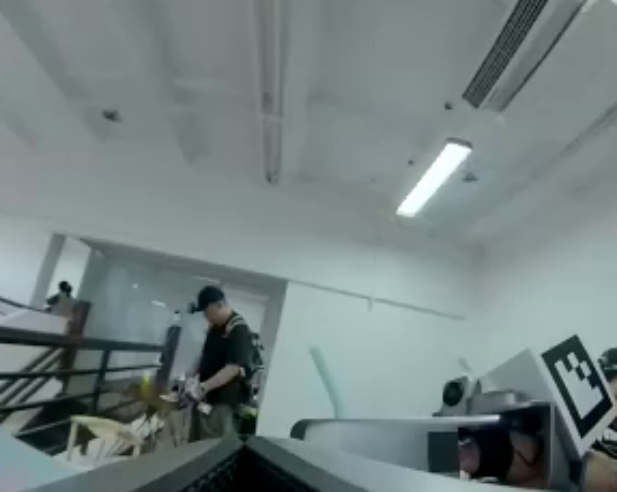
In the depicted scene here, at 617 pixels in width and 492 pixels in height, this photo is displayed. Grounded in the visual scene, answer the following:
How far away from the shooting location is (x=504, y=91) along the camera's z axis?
185.3 cm

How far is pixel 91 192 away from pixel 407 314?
4.688 m

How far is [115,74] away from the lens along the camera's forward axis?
304.1 cm

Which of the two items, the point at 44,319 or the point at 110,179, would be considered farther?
the point at 110,179

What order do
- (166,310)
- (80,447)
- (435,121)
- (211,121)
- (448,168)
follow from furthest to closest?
(166,310), (211,121), (435,121), (448,168), (80,447)

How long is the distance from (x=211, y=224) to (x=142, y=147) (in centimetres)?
167.2

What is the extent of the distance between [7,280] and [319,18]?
5.303 m

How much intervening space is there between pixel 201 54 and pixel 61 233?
127.32 inches

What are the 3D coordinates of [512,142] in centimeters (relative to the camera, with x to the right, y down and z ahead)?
(187.6, -94.6, 280.7)

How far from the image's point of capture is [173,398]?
2.004 metres

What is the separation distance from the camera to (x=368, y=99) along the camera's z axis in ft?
9.775

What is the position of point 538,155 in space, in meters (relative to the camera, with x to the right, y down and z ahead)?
(2.175, -0.860, 2.841)

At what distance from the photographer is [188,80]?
10.220ft

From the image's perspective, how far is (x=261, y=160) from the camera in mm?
3995

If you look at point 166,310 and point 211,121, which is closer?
point 211,121

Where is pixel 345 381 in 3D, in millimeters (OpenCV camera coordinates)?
(473, 1608, 3743)

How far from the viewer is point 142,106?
11.576 feet

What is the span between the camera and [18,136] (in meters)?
3.649

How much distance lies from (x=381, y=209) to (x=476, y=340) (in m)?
2.136

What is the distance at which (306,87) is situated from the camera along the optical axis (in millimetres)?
2756

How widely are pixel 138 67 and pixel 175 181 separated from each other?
1754mm

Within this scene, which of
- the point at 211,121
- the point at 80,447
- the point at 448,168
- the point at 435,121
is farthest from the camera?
the point at 211,121

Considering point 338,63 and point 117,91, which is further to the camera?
point 117,91
